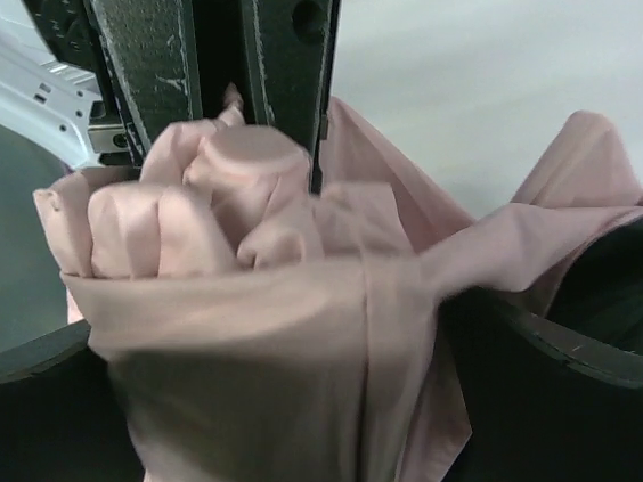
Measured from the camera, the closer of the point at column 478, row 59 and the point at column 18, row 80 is the point at column 18, row 80.
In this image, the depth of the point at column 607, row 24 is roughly 20.6 inches.
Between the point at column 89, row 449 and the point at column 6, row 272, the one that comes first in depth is the point at column 89, row 449.
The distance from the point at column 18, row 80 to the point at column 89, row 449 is 14.7 inches.
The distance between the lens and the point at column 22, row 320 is 21.1 inches.
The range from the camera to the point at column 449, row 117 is 20.5 inches.
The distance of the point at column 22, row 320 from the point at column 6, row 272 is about 3.2 inches.
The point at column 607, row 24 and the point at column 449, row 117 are 8.7 inches apart.
